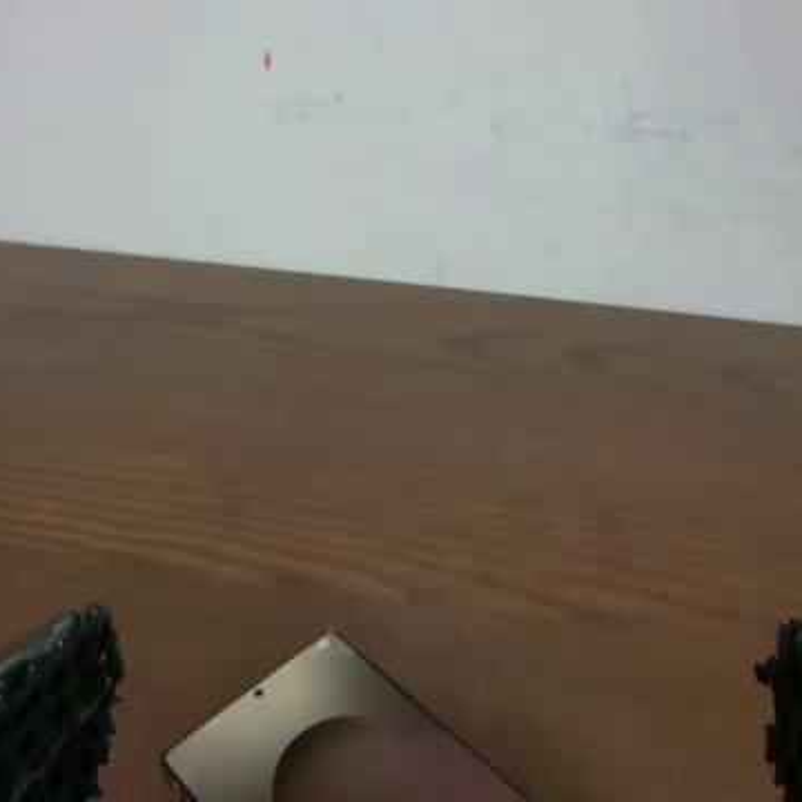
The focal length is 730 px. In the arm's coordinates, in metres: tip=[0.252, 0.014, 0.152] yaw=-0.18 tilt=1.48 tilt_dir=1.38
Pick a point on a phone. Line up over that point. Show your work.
Phone: at (324, 738)
Going straight down, the gripper lands: below the picture
Error right in the picture ≈ -0.033 m
Error up in the picture ≈ 0.088 m
Picture right, in the arm's axes = (cos(yaw), sin(yaw)) = (cos(-0.18), sin(-0.18)) = (0.984, -0.179)
Picture up, in the arm's axes = (-sin(yaw), cos(yaw)) = (0.179, 0.984)
Move = error right × picture right + error up × picture up = -0.033 × (0.984, -0.179) + 0.088 × (0.179, 0.984) = (-0.017, 0.092) m
Goal = tip + move = (0.252, 0.014) + (-0.017, 0.092) = (0.235, 0.106) m
Length of the move = √((-0.017)² + 0.092²) = 0.094 m
Lined up before the move (within 0.02 m)? 0.094 ≥ 0.02, so no
